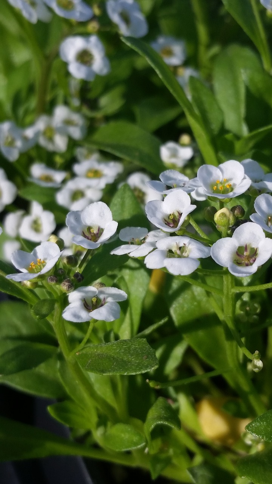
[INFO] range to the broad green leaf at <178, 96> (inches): 3.0
